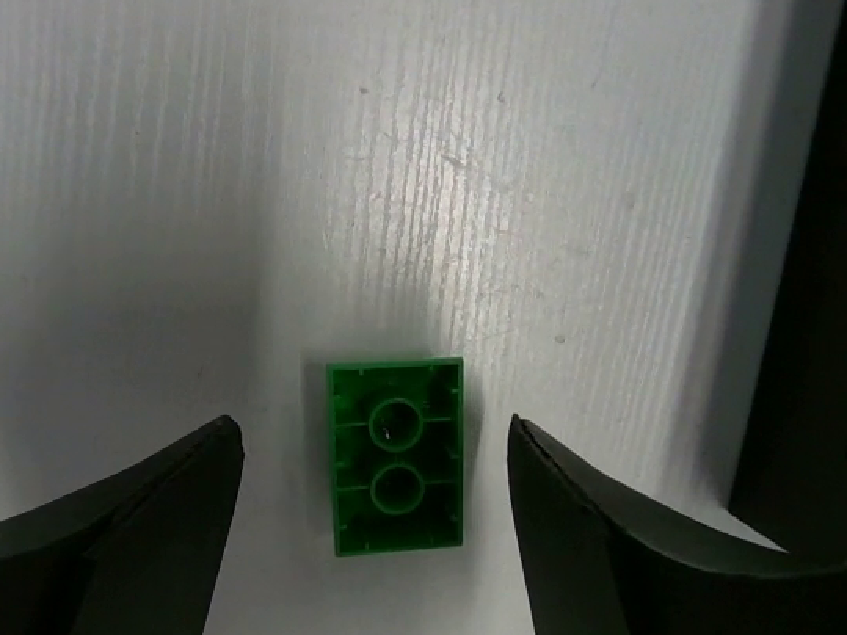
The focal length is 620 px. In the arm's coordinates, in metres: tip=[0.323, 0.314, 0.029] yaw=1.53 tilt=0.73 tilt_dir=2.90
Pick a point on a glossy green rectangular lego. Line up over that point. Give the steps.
Glossy green rectangular lego: pixel (396, 477)
Going straight down, the gripper lands at: (372, 431)
Gap right in the image ≈ 0.005 m
Gap up in the image ≈ -0.011 m
Image right, in the arm's axes = (cos(yaw), sin(yaw)) = (cos(1.53), sin(1.53)) = (0.041, 0.999)
Image up, in the arm's axes = (-sin(yaw), cos(yaw)) = (-0.999, 0.041)
Move = gap right × image right + gap up × image up = 0.005 × (0.041, 0.999) + (-0.011) × (-0.999, 0.041) = (0.011, 0.005) m
New position = tip + move = (0.323, 0.314) + (0.011, 0.005) = (0.334, 0.319) m
Distance to move = √(0.011² + 0.005²) = 0.012 m
Lined up before moving (within 0.02 m)? 0.012 < 0.02, so yes
